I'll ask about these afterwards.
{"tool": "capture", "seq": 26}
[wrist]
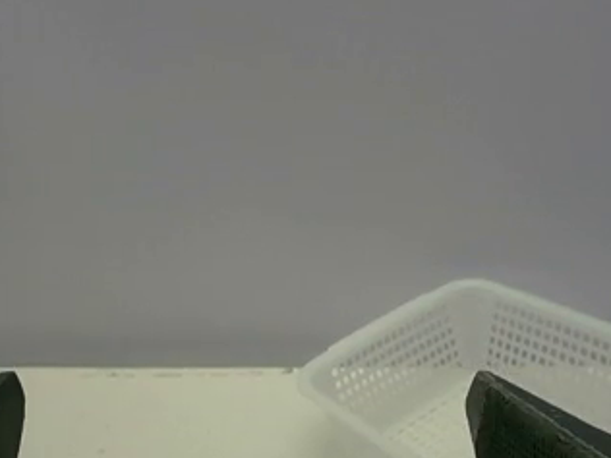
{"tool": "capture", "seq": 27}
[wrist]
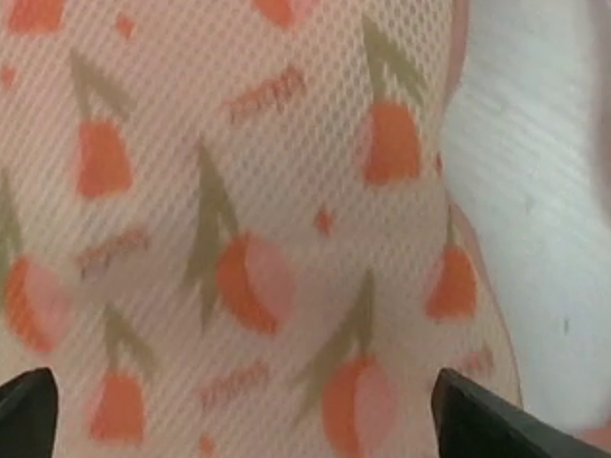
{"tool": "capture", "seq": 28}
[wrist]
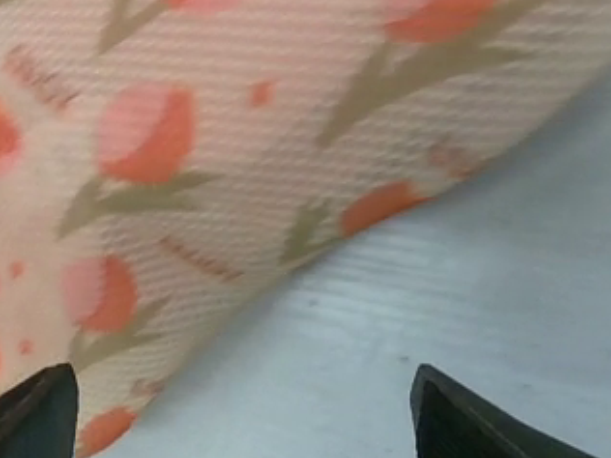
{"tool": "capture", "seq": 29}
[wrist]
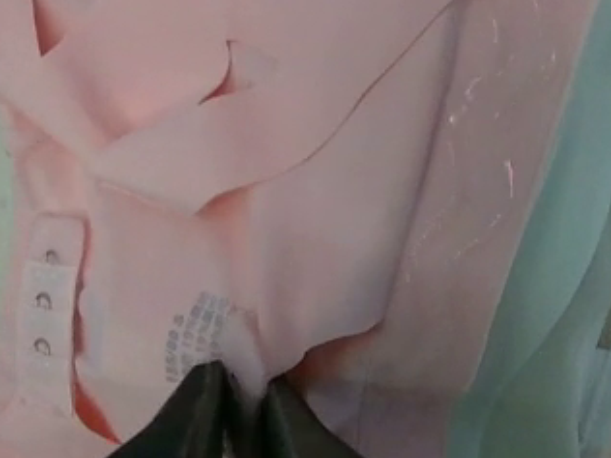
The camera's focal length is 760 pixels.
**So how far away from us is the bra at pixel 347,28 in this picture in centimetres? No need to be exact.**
14

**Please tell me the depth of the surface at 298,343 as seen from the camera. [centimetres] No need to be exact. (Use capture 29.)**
14

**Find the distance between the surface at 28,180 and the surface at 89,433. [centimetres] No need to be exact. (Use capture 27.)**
8

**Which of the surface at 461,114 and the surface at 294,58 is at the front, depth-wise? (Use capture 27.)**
surface at 294,58

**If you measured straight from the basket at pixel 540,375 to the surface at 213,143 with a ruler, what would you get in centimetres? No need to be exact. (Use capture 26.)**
44

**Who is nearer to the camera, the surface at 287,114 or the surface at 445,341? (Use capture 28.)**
surface at 287,114

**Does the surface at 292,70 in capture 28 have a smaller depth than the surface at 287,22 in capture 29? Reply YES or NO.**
NO

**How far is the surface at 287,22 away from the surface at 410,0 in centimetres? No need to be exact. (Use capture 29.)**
2

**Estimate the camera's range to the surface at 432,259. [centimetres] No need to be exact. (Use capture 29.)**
13

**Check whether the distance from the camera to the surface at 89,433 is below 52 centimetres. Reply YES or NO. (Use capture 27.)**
YES

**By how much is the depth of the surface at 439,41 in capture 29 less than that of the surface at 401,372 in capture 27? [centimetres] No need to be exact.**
8

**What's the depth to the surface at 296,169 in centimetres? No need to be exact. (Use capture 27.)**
20

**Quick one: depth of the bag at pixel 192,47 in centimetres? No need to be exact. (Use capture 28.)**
17

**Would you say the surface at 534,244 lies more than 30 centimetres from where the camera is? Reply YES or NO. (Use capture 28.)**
NO

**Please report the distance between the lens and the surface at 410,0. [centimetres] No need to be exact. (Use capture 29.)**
13

